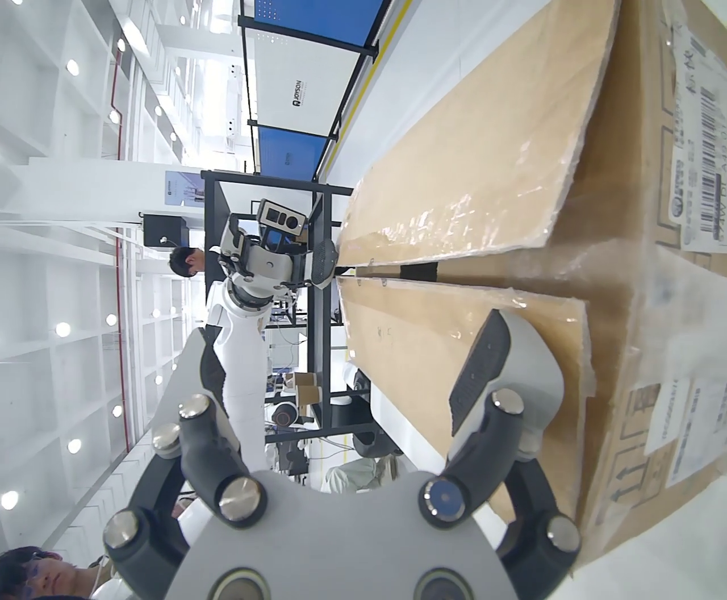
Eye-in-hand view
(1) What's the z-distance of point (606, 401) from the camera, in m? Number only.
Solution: 0.095
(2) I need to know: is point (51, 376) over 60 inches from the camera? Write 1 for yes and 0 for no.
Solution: 1
